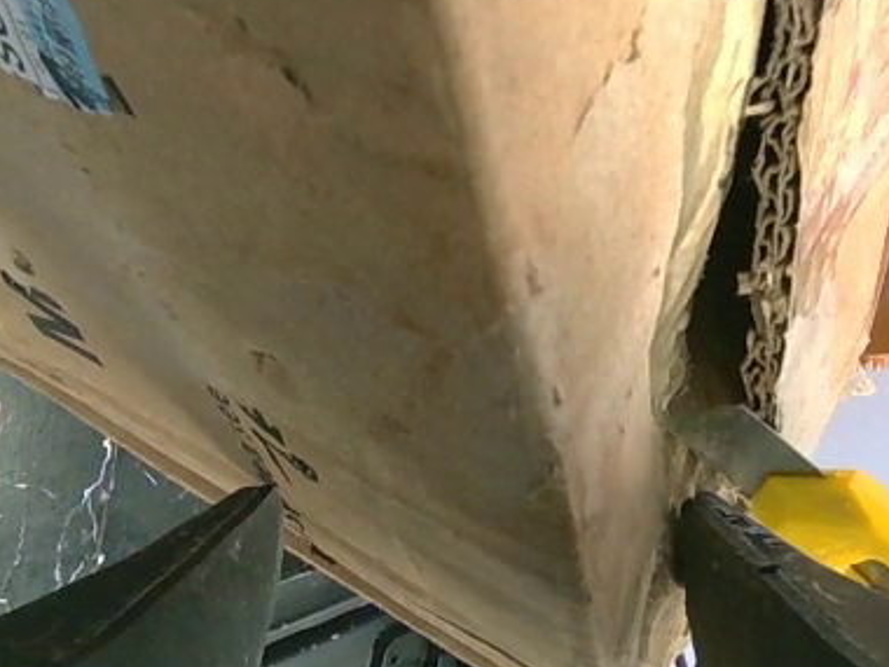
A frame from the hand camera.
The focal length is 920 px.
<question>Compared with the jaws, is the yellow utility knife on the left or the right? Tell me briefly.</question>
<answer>The yellow utility knife? right.</answer>
